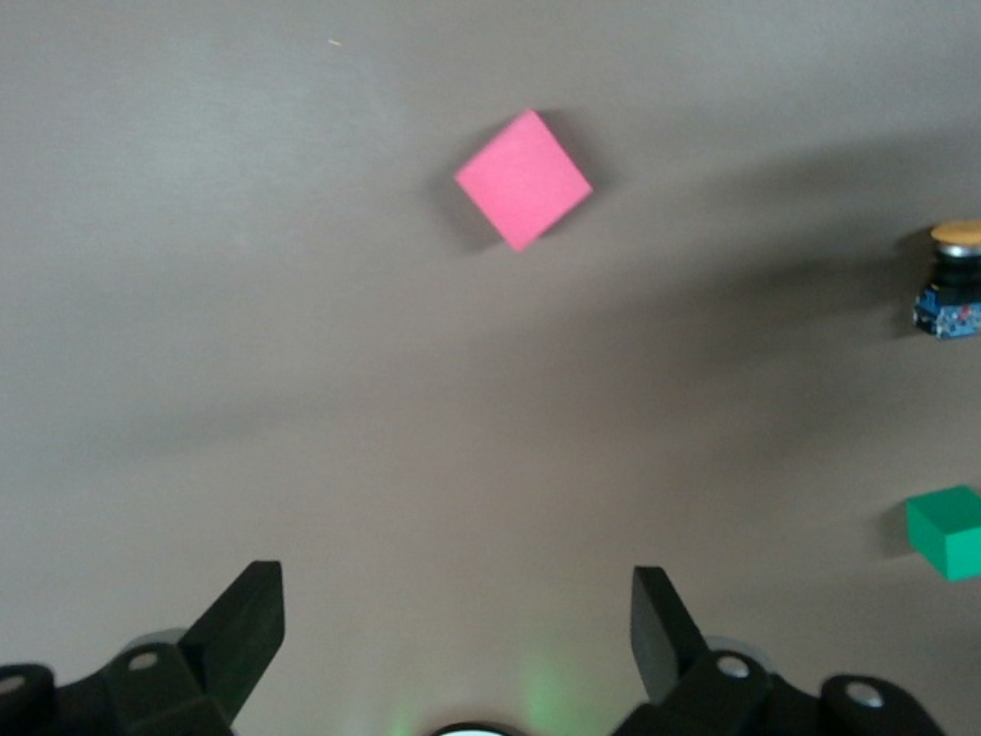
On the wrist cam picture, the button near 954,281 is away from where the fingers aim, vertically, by 10.5 centimeters up.
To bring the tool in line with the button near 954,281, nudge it right.
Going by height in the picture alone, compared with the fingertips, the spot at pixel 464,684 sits lower.
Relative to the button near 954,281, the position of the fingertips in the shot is lower.
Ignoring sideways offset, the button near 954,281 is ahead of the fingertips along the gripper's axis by 25.7 centimeters.
